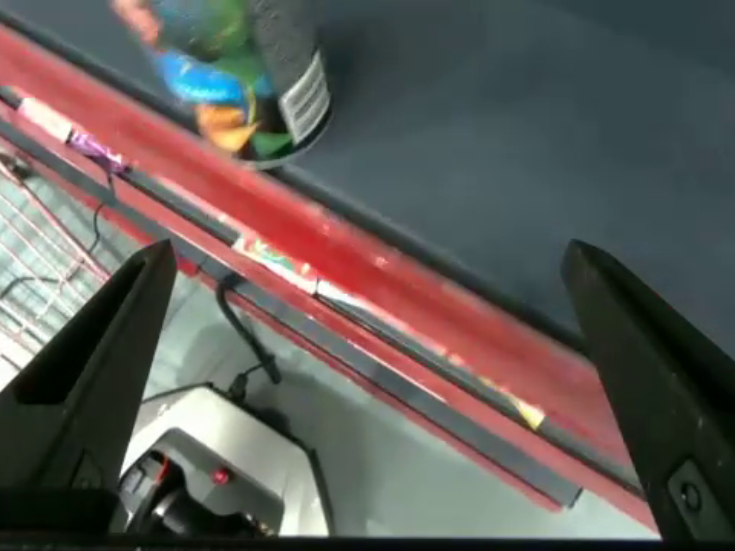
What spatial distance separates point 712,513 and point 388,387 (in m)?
0.95

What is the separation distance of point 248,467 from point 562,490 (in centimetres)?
58.1

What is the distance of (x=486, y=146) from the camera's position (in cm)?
22.7

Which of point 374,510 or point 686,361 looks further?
point 374,510

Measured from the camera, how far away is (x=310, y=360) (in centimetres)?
111.3

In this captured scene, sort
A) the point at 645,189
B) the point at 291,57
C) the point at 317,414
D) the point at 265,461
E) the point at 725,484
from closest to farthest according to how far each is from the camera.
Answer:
the point at 725,484, the point at 291,57, the point at 645,189, the point at 265,461, the point at 317,414

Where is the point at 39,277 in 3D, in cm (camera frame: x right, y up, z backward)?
(-84.8, -0.6, -123.6)

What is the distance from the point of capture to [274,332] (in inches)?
44.20

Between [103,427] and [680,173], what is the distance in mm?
233

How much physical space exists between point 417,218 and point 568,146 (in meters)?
0.07

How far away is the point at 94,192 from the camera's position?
3.781ft

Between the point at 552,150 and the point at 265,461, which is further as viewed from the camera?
the point at 265,461

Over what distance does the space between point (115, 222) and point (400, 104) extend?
43.52 inches

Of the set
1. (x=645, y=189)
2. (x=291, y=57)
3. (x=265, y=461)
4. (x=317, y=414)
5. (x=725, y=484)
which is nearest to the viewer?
(x=725, y=484)

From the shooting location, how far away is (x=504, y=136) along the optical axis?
22.8 cm

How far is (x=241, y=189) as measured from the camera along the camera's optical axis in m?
0.24

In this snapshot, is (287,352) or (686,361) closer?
(686,361)

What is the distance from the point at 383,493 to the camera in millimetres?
1060

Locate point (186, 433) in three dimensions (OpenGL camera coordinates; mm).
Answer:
(-333, -293, -902)

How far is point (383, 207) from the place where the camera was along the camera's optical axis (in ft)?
0.72

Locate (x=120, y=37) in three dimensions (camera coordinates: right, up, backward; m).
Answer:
(-0.133, 0.128, -0.261)

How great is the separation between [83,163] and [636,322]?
816 millimetres

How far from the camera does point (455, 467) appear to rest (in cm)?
105.2
